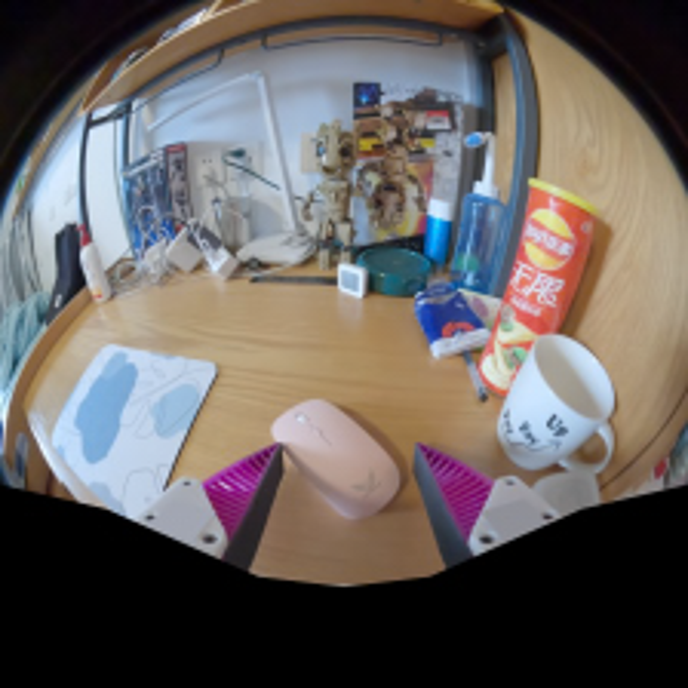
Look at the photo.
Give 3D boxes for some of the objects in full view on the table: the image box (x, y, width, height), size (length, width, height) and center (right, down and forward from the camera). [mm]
- pink computer mouse: [270, 399, 129, 120], [102, 55, 26], [-7, 88, 193] mm

